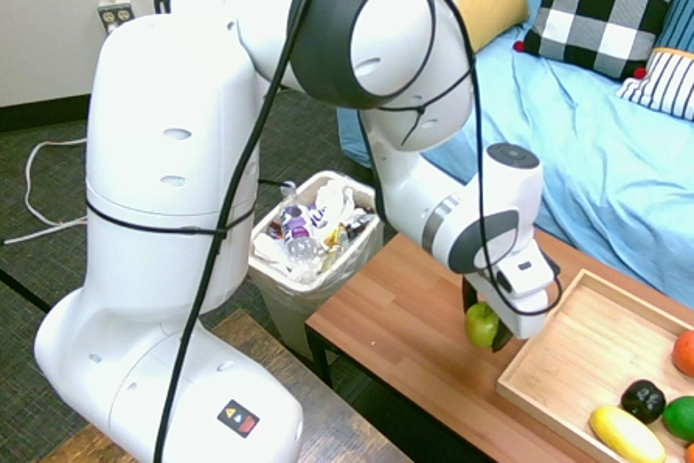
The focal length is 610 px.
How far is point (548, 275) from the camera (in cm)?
81.0
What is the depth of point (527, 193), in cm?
75.2
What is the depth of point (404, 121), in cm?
54.0
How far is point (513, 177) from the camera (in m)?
0.732
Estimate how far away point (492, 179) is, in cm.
73.2
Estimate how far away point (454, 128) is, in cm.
54.5
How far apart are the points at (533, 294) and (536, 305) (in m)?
0.015
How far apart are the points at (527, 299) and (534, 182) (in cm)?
16.2
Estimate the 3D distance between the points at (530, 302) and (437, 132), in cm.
35.5
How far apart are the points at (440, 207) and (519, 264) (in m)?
0.156
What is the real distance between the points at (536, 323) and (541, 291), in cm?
4.8
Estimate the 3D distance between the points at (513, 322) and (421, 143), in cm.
38.3
